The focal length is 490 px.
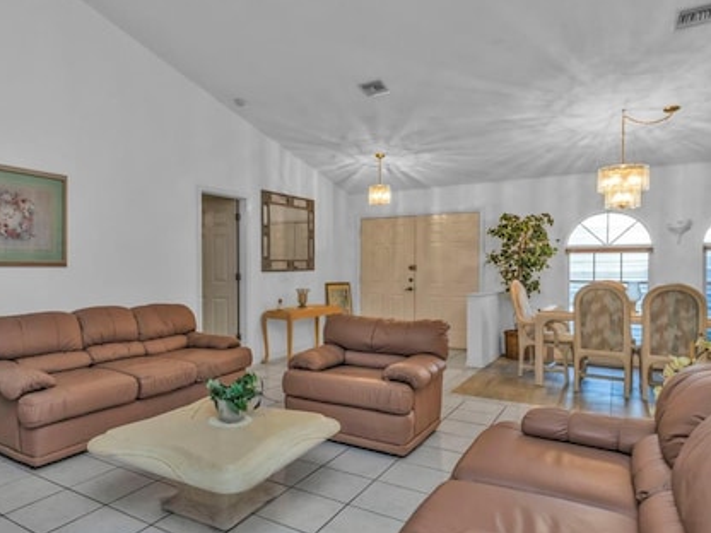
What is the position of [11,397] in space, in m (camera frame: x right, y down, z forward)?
(-2.13, 0.81, 2.75)

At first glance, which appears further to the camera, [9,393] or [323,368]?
[323,368]

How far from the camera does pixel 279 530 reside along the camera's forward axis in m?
2.28

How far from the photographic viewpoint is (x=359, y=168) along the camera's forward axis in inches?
279

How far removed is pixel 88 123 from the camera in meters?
4.03

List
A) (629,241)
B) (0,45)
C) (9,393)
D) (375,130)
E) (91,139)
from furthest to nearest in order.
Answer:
1. (629,241)
2. (375,130)
3. (91,139)
4. (0,45)
5. (9,393)

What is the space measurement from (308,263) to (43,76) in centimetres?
412

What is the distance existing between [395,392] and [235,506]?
126 cm

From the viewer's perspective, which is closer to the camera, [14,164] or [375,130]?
[14,164]

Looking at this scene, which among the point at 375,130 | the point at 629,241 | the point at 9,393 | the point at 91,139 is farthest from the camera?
the point at 629,241

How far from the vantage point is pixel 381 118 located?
5427 mm

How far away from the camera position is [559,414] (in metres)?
2.54

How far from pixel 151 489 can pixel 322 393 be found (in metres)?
1.29

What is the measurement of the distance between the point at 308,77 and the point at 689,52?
2930 millimetres

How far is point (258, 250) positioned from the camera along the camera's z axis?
6.01 m

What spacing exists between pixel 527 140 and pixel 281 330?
365cm

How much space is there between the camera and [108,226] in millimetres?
4213

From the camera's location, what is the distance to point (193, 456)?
2.13 metres

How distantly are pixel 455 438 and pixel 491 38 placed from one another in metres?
2.99

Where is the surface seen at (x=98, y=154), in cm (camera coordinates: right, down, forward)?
(-230, -100, 412)

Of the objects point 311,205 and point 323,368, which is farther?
point 311,205

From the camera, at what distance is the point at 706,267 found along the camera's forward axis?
6567 mm

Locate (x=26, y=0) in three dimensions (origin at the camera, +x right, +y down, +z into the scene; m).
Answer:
(-2.58, -2.09, 3.57)
